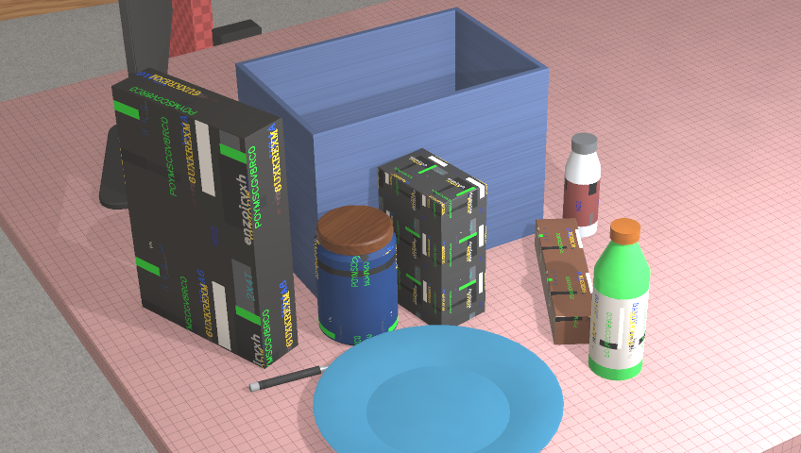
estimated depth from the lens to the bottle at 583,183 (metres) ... 1.73
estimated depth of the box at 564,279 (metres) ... 1.62
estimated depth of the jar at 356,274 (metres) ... 1.53
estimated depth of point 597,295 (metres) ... 1.49
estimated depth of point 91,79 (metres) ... 2.15
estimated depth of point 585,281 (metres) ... 1.62
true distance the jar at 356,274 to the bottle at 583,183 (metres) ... 0.34
